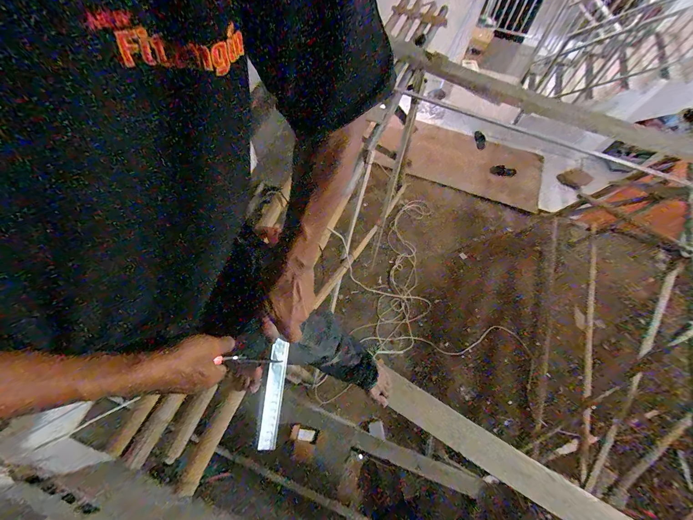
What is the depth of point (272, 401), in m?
0.40
